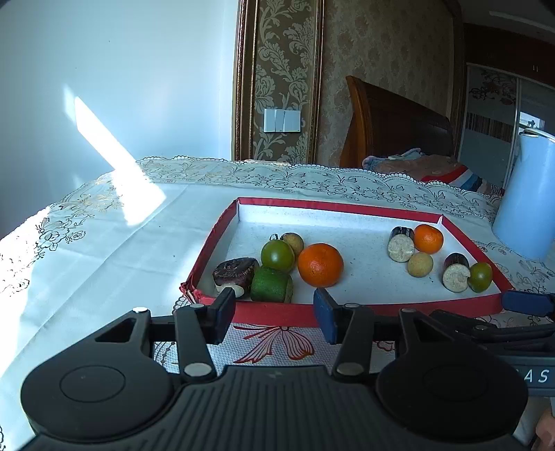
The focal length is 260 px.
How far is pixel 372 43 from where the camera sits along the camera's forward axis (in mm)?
1118

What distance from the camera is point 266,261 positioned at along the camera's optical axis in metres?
0.245

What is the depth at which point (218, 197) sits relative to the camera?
1.407 ft

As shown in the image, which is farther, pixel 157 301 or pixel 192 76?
pixel 192 76

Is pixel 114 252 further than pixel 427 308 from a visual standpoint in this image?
Yes

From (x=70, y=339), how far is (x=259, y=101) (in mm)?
903

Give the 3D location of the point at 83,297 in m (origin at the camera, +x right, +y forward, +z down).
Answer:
(-0.185, 0.197, 0.064)

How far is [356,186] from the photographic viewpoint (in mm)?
535

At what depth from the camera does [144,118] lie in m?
0.711

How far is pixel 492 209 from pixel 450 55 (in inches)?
99.23

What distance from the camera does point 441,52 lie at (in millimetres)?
1638

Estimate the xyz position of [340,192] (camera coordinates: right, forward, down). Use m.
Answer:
(0.129, 0.491, -0.075)

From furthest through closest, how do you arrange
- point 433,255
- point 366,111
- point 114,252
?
point 366,111
point 433,255
point 114,252

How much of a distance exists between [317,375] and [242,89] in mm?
898

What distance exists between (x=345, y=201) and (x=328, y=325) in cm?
36.1

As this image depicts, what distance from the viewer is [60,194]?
64.6 centimetres

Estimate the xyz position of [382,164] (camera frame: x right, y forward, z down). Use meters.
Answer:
(0.508, 1.113, -0.311)

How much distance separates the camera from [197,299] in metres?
0.177

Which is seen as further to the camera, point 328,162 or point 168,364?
point 328,162

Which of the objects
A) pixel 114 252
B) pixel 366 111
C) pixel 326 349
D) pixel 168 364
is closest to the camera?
pixel 168 364

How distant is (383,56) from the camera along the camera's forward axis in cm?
120.7

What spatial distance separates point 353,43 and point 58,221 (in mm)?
1419

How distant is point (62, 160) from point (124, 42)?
1.394ft
